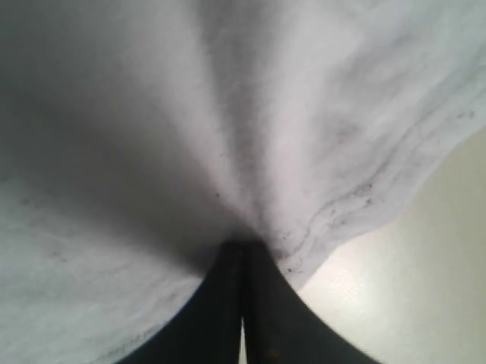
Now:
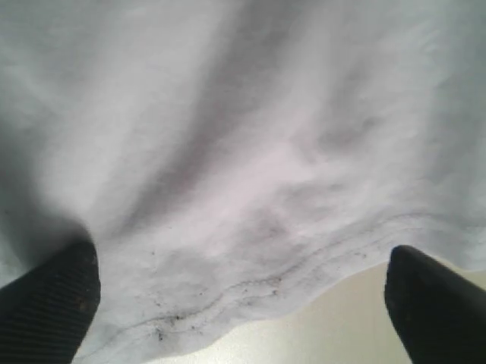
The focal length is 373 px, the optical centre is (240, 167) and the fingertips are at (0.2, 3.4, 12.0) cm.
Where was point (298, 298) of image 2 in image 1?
[401, 195]
